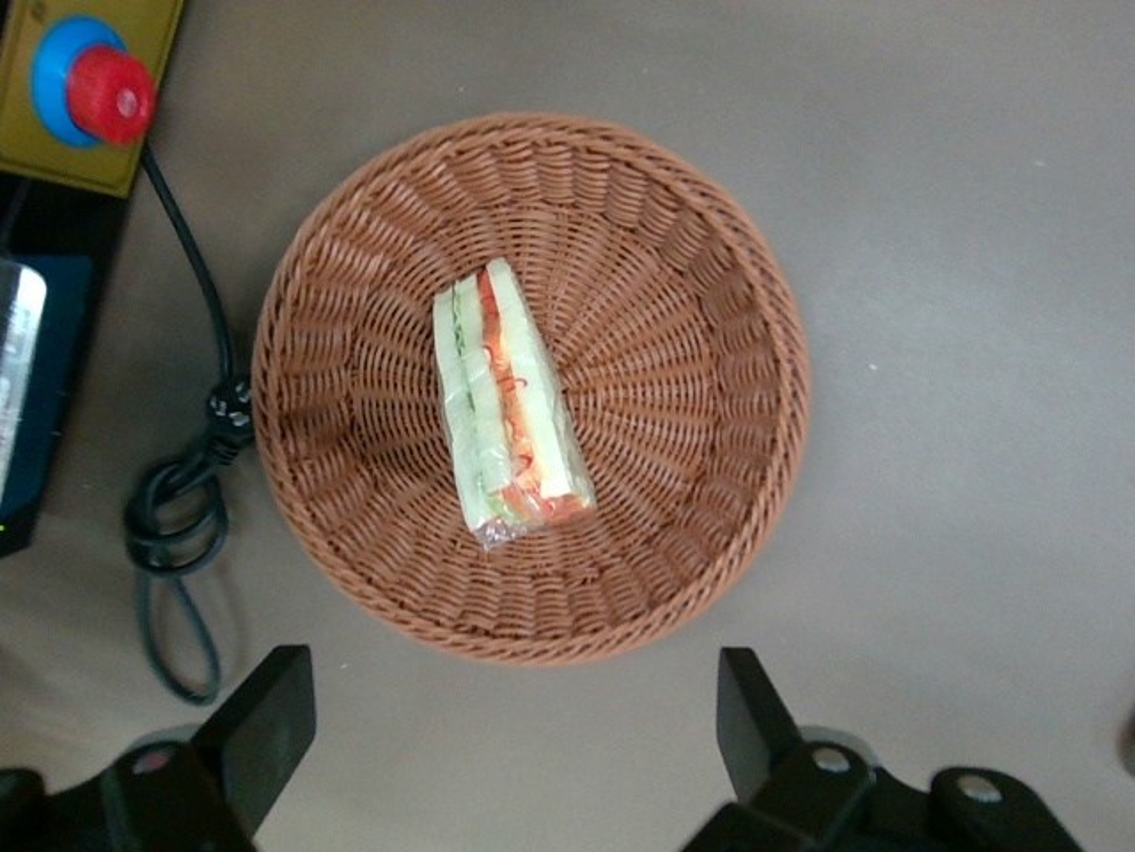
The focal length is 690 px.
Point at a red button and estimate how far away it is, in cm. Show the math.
Pixel: (98, 93)
Edge pixels: (96, 137), (125, 51)
Apparent size = √((125 - 96)² + (137 - 51)²) = 91 px
True size ≈ 4.2 cm
Distance = focal length × true size / apparent size = 690 × 4.2 / 91 = 31.8 cm
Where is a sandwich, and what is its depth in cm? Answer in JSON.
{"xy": [506, 409], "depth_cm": 31.7}
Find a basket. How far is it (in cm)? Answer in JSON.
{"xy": [710, 300], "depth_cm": 38.0}
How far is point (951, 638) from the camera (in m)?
0.437
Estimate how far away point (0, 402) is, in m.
0.323
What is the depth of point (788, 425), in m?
0.356
